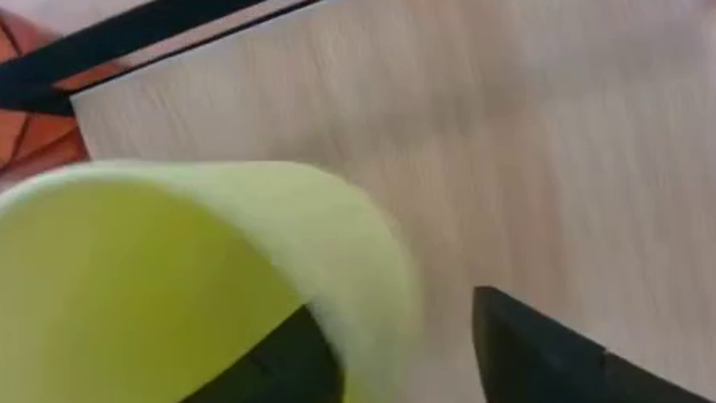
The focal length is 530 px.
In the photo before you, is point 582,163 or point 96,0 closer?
point 582,163

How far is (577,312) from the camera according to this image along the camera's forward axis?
0.155 m

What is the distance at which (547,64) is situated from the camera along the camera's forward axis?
15.2 centimetres

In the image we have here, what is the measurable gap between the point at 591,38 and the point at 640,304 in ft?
0.257

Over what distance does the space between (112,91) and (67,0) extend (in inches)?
8.88

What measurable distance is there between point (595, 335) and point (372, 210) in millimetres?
77

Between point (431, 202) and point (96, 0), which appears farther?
point (96, 0)

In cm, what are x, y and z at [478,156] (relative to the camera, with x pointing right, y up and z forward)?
(3.6, 1.3, 15.9)

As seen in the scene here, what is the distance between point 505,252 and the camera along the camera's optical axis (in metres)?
0.160

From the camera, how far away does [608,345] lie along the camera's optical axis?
0.507 ft

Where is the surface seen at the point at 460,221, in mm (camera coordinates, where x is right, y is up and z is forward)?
(31, -6, 161)

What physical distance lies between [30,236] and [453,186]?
11.0cm

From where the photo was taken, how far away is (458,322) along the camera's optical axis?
16.3cm

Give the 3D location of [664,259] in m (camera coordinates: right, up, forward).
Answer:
(0.089, -0.017, 0.149)

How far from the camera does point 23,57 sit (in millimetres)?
153

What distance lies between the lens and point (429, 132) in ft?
0.526

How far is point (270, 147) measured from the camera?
168mm

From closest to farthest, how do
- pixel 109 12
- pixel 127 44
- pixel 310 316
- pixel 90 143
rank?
pixel 310 316
pixel 127 44
pixel 90 143
pixel 109 12

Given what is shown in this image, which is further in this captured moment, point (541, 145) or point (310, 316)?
point (541, 145)

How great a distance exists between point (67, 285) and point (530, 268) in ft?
0.401

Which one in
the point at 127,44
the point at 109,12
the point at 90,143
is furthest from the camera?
the point at 109,12

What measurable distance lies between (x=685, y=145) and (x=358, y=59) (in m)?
0.098

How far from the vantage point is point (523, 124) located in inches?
6.11
